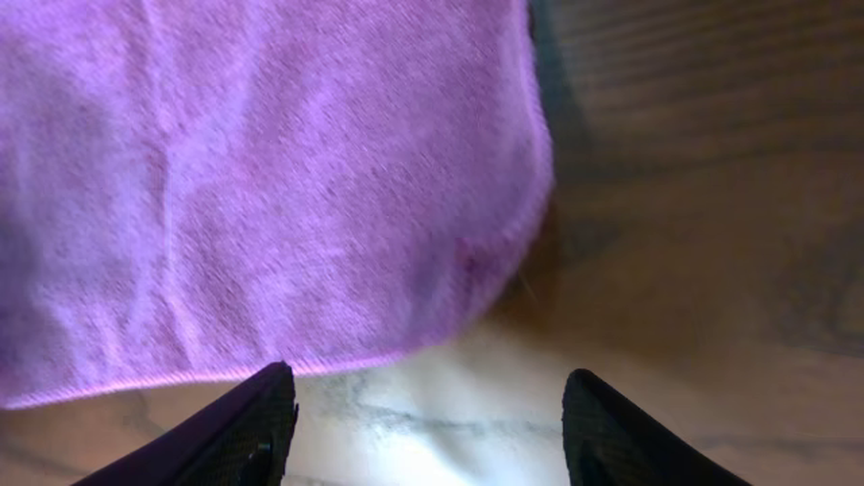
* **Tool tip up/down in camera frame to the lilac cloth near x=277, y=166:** Up.
